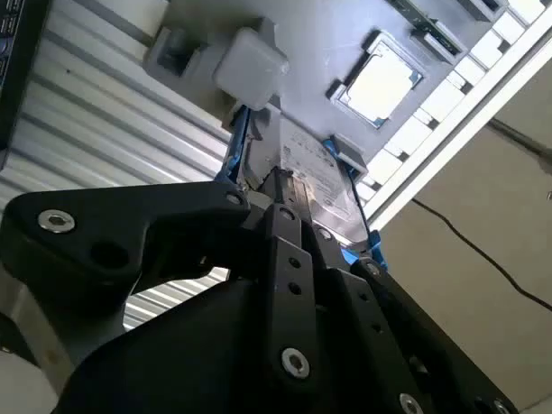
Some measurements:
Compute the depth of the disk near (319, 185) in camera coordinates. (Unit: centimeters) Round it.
I'd say 24 cm.

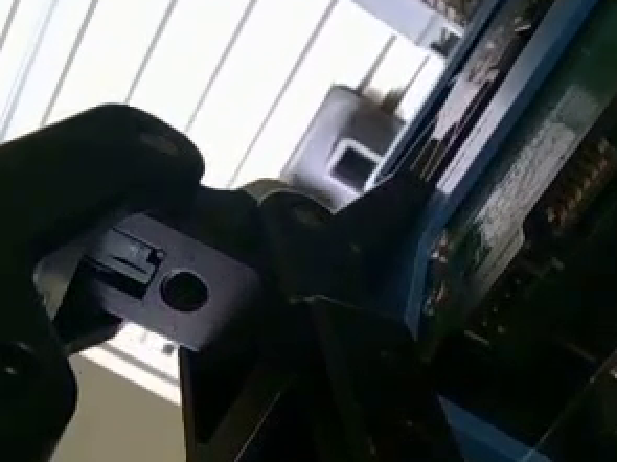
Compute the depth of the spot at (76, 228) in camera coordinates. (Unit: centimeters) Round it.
I'd say 10 cm.

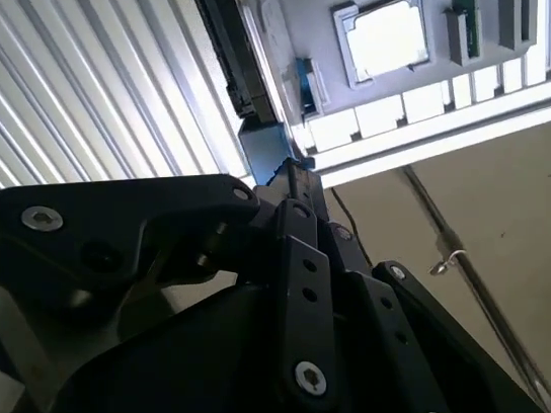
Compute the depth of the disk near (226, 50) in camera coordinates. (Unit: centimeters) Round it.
I'd say 15 cm.

